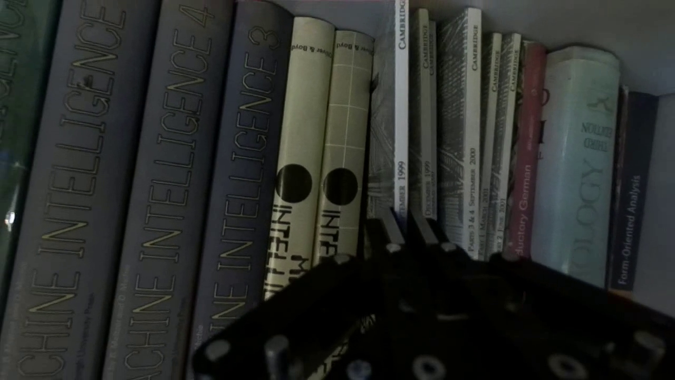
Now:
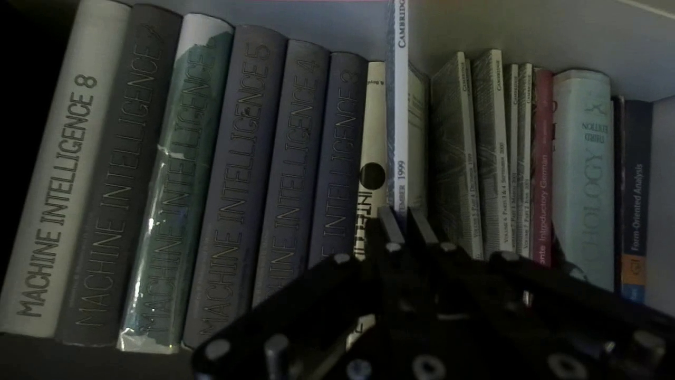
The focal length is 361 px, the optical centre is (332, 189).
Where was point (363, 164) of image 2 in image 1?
[280, 167]
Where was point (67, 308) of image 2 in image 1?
out of view
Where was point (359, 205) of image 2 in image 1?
[275, 223]
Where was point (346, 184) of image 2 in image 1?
[253, 196]
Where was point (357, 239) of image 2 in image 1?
[270, 272]
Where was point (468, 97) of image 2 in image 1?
[430, 78]
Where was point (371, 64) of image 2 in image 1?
[298, 21]
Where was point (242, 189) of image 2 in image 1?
[81, 205]
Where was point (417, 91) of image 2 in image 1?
[365, 65]
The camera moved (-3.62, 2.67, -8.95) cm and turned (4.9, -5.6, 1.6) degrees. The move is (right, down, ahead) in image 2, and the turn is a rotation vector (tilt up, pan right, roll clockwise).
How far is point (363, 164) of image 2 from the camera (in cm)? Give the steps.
In image 1: (280, 167)
Lens distortion: small
Corrected for the turn = (280, 167) rotated by (-4.9, 5.6, -1.6) degrees = (316, 199)
Disparity in x = 316 − 363 = -47 px
Pixels from centre = 316 − 332 = -16 px
Depth = (focal length × move right − pixels from centre × move ahead) ÷ disparity = (361 × (-3.62) − (-16) × (-8.95)) ÷ (-47) = (-1306.82 − 143.2) ÷ (-47) = -1450.02 ÷ (-47) = 30.9 cm
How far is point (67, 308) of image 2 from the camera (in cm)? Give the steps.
In image 1: out of view, so can't triangulate
Depth by eye ≈ 25.4 cm
